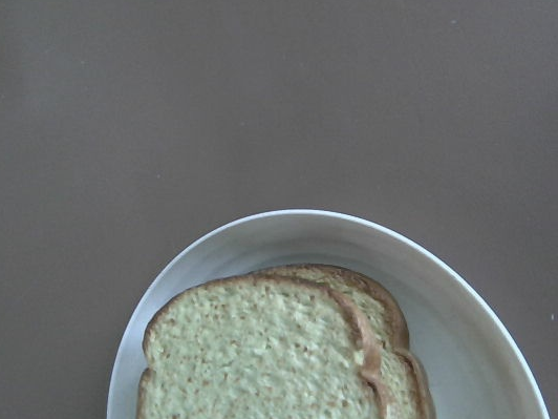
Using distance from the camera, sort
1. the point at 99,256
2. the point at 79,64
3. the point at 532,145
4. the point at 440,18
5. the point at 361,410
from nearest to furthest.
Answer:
the point at 361,410, the point at 532,145, the point at 440,18, the point at 99,256, the point at 79,64

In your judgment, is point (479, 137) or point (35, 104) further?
point (35, 104)

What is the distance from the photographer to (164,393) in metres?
0.209

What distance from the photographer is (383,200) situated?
226mm

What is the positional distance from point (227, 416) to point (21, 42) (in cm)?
30.4

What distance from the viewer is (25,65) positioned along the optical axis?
1.146ft

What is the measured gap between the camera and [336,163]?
0.239 meters

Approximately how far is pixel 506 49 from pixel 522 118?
0.031m

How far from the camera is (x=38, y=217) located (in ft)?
1.085

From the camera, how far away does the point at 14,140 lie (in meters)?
0.348

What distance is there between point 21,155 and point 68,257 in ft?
0.283

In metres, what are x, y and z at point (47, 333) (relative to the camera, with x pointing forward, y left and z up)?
(0.318, 0.150, -0.081)

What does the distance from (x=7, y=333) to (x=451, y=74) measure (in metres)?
0.324

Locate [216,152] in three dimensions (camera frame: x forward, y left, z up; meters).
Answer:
(0.271, 0.035, 0.031)

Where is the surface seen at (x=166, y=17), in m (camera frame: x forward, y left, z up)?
(0.294, 0.067, 0.115)

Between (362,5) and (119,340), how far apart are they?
231 mm

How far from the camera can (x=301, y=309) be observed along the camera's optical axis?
18.8 cm

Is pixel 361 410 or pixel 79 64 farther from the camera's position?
pixel 79 64

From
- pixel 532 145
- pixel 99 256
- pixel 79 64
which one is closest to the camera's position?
pixel 532 145

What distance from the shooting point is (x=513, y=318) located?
19.7 centimetres

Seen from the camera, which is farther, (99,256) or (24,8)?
(24,8)

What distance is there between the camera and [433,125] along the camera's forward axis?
219 millimetres

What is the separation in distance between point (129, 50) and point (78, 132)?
0.207 feet
